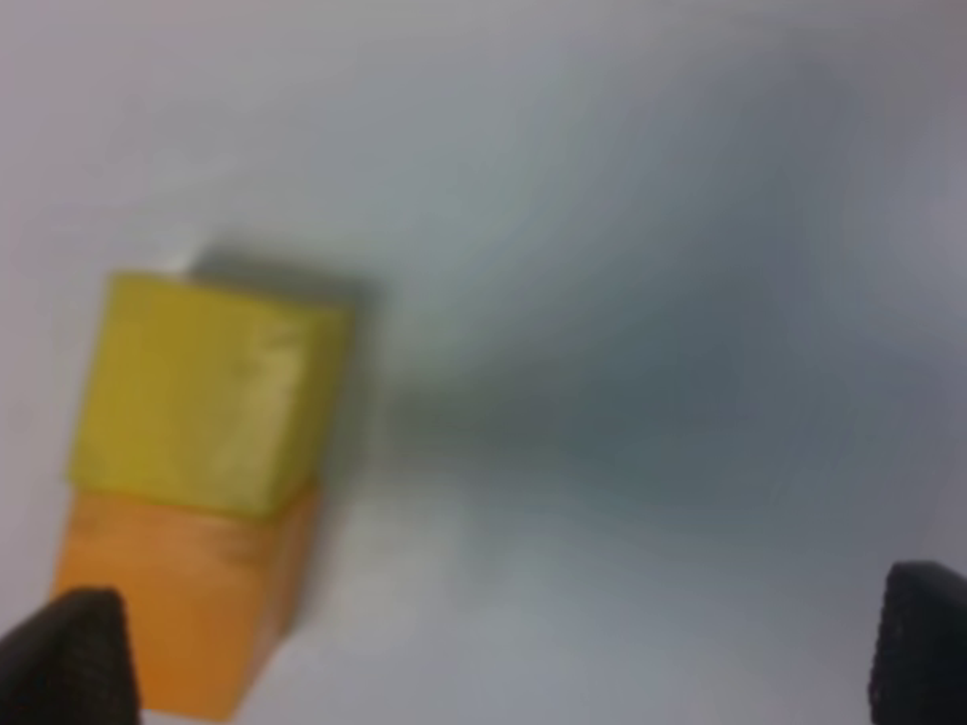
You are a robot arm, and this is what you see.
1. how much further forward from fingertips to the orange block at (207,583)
Approx. 4.8 centimeters
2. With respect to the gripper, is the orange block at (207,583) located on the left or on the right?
Left
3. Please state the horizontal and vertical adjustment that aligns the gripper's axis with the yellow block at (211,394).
4.5 centimeters to the left, 0.4 centimeters up
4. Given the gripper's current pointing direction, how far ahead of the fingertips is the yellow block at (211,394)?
Approx. 6.2 centimeters
